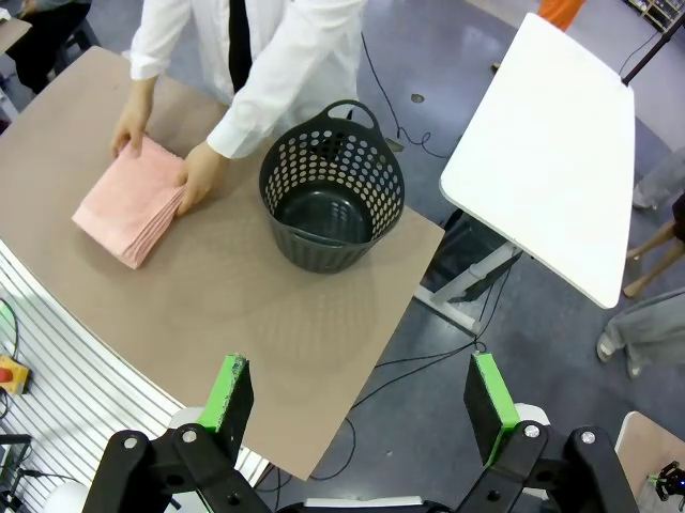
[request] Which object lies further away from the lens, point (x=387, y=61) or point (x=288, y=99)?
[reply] point (x=387, y=61)
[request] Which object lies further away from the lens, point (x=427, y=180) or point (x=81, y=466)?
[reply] point (x=427, y=180)
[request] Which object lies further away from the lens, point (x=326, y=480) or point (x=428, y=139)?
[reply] point (x=428, y=139)
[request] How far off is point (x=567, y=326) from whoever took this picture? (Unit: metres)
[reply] 1.79
